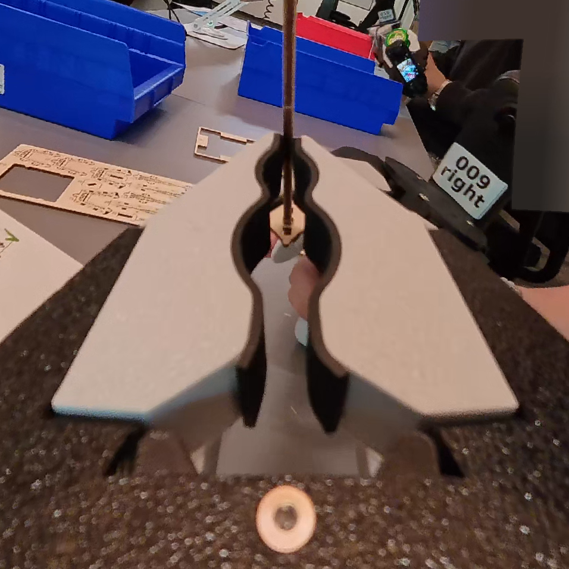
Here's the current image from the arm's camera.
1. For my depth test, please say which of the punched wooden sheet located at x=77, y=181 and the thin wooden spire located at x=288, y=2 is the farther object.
The punched wooden sheet.
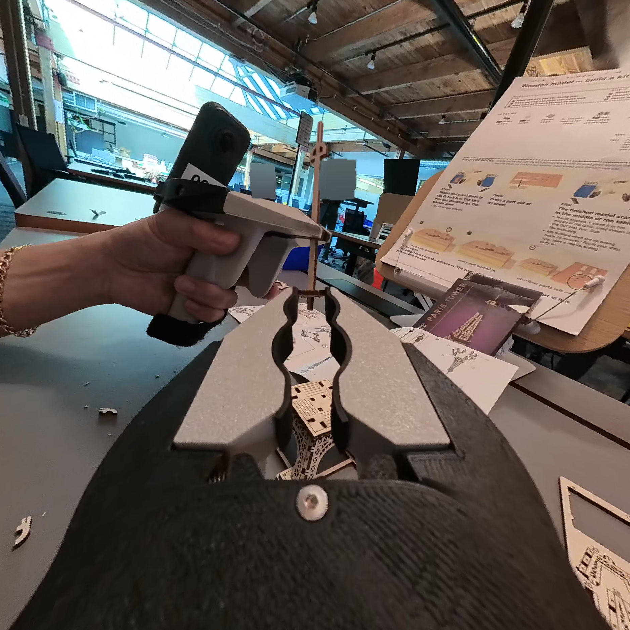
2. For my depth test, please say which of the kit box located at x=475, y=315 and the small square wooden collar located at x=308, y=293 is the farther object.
The kit box.
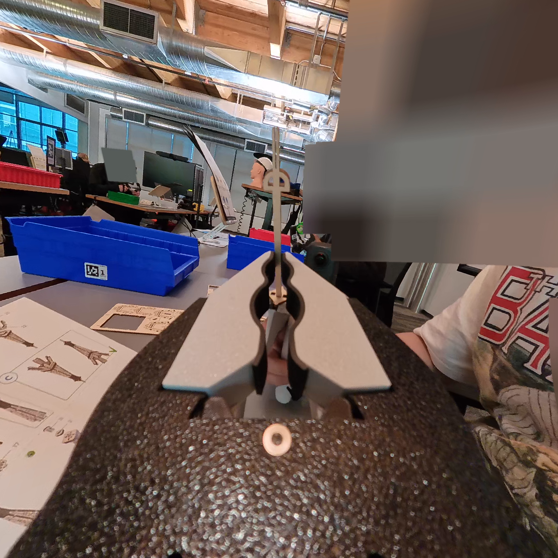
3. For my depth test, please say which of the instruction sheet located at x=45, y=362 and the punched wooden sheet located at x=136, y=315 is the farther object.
The punched wooden sheet.
